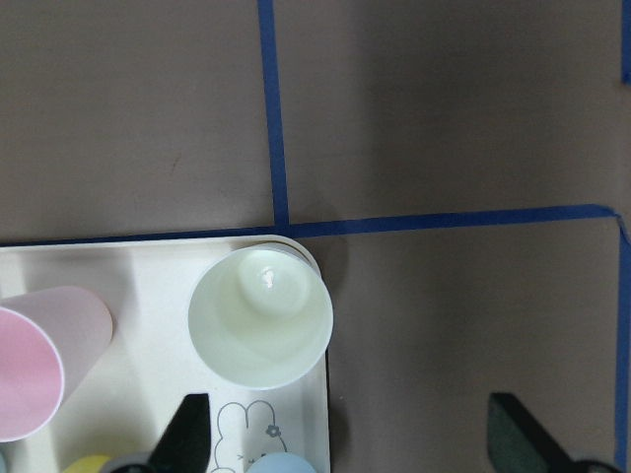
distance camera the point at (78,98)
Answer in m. 0.302 metres
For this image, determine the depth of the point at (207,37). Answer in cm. 29.8 centimetres
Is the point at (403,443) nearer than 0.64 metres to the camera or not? yep
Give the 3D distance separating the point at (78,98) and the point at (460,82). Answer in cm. 25.3 centimetres
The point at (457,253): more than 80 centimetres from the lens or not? nope
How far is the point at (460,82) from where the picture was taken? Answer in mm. 303 millimetres
